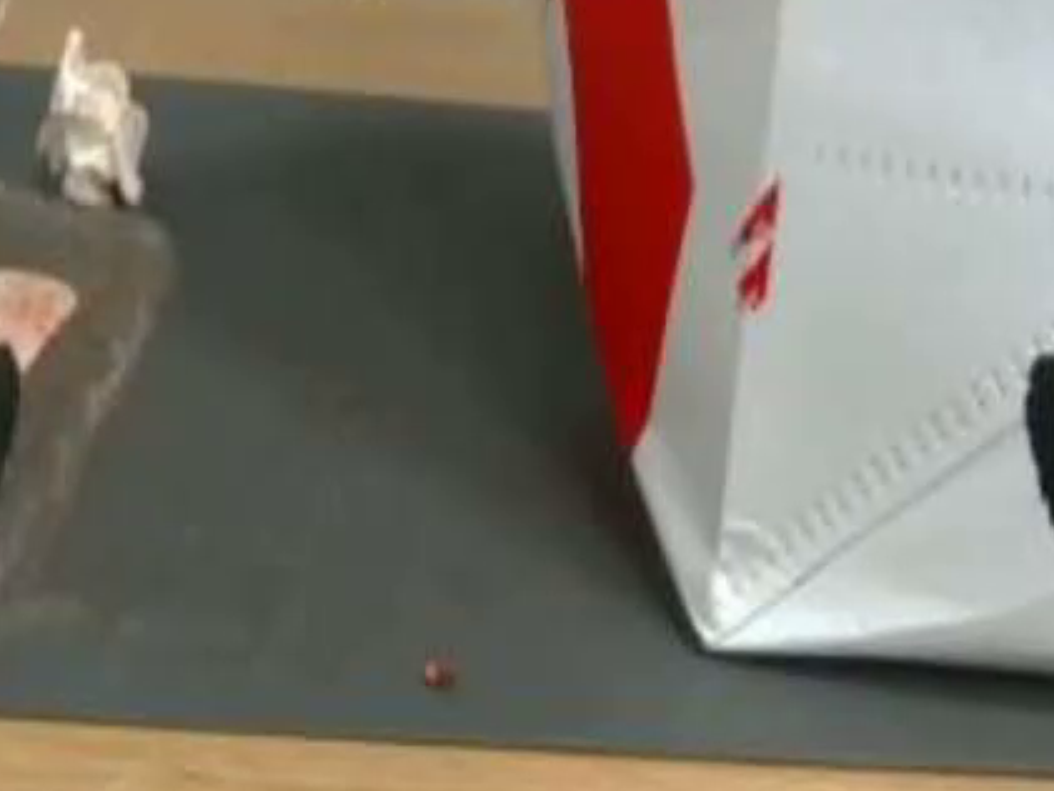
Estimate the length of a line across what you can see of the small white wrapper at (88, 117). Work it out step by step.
True span ≈ 4.1 cm
Edges: (45, 114), (147, 123)
Span in the image = √((147 − 45)² + (123 − 114)²) = 102 px
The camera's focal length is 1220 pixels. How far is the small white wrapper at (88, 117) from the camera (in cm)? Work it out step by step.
Distance from the camera = focal length × true span / span in the image = 1220 × 4.1 / 102 = 49.0 cm
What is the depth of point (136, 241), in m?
0.452
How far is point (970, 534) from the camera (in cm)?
28.7
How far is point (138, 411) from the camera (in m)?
0.375
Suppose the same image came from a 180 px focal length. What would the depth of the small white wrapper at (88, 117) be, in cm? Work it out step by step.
Distance from the camera = focal length × true span / span in the image = 180 × 4.1 / 102 = 7.2 cm
